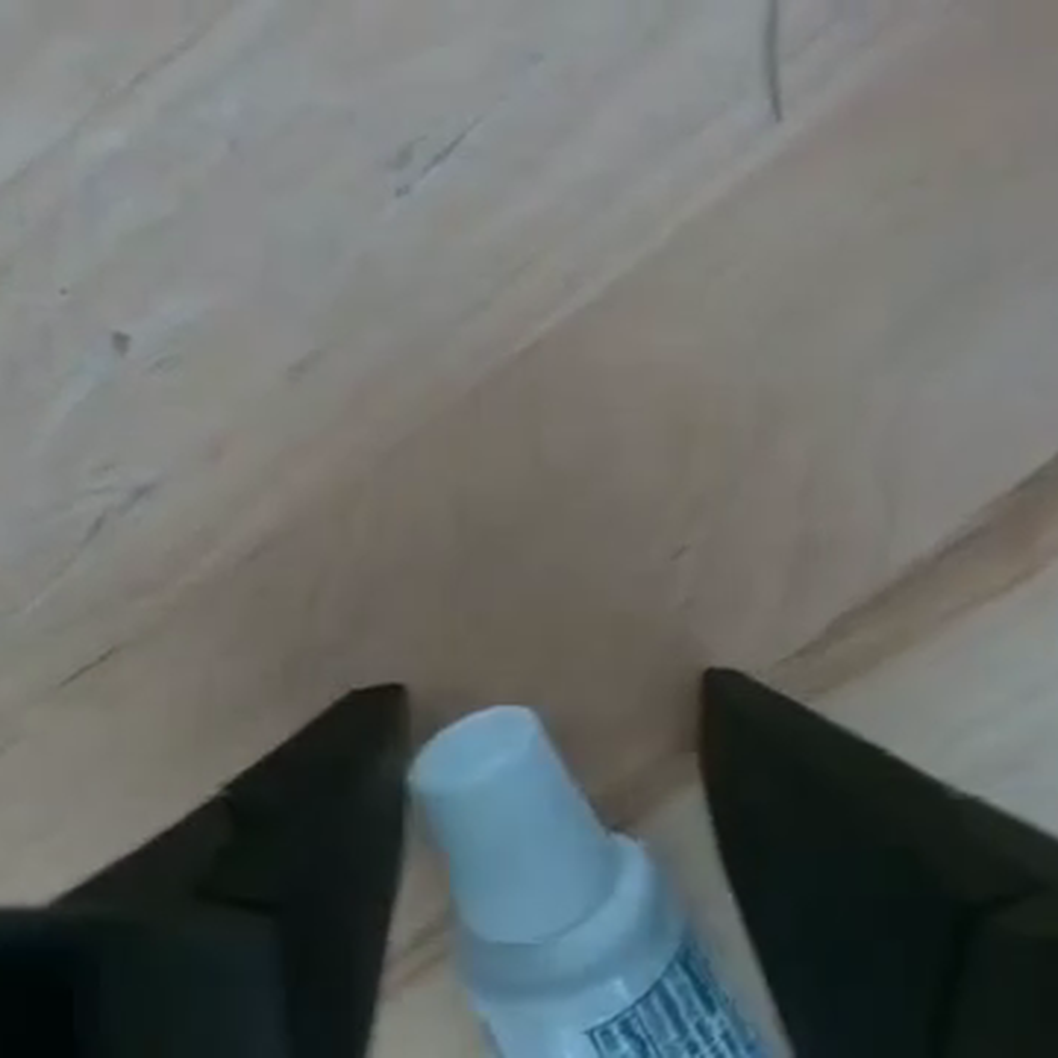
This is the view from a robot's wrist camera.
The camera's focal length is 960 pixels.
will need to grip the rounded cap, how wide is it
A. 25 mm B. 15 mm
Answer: B
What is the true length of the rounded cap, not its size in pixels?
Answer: 23 mm
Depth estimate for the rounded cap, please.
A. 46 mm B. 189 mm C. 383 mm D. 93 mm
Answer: D
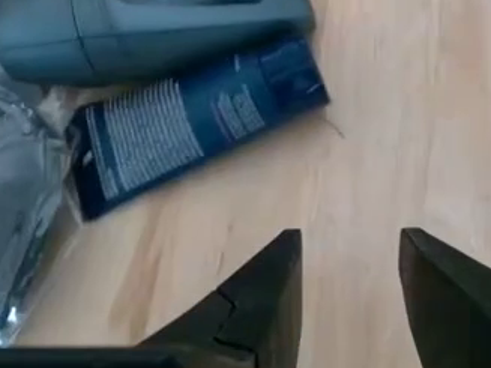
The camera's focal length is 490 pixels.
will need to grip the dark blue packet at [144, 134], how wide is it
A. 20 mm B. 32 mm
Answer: B
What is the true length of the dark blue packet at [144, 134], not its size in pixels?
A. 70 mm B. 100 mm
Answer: B
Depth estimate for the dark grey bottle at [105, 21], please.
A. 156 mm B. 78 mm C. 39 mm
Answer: A
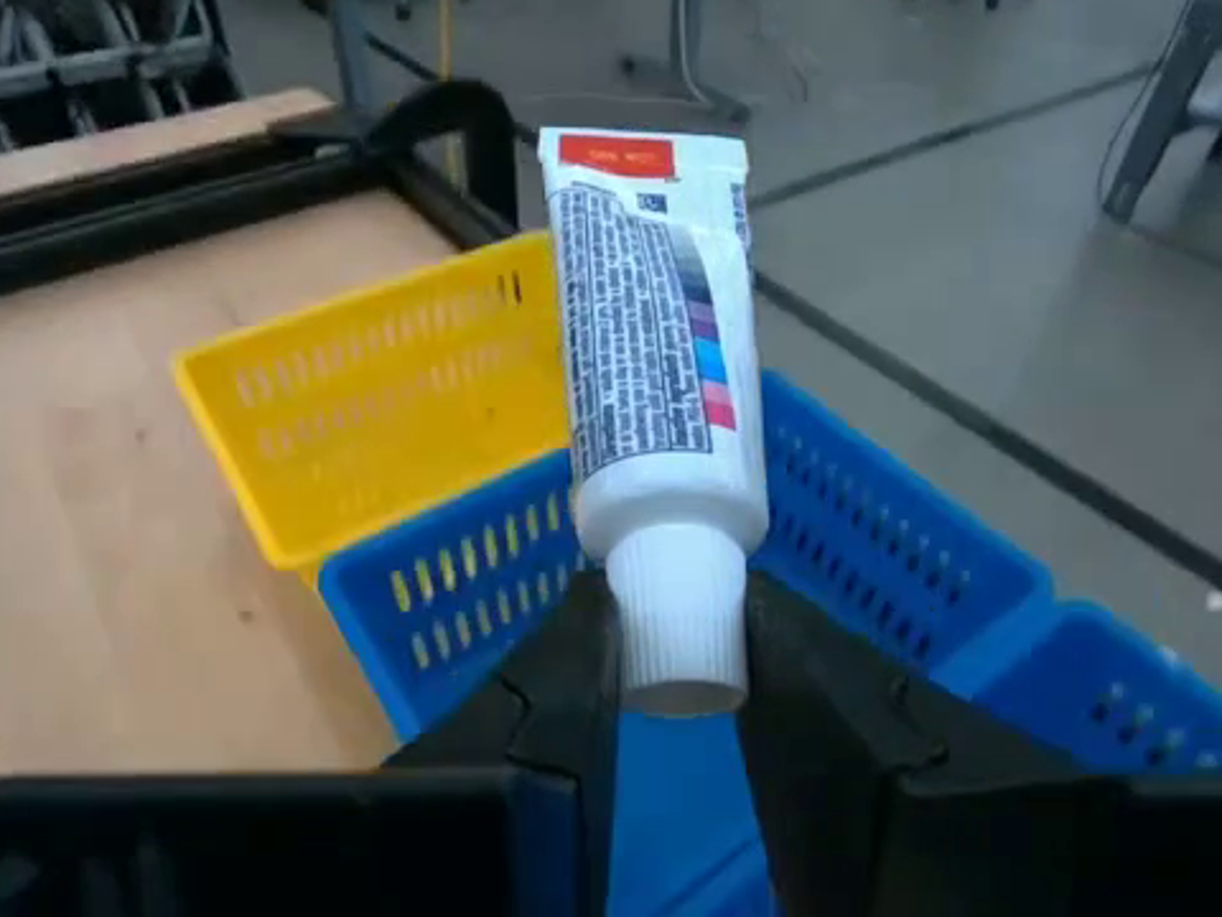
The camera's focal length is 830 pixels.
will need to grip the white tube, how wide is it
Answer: 24 mm
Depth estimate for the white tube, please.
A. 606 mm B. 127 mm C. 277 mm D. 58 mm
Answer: B
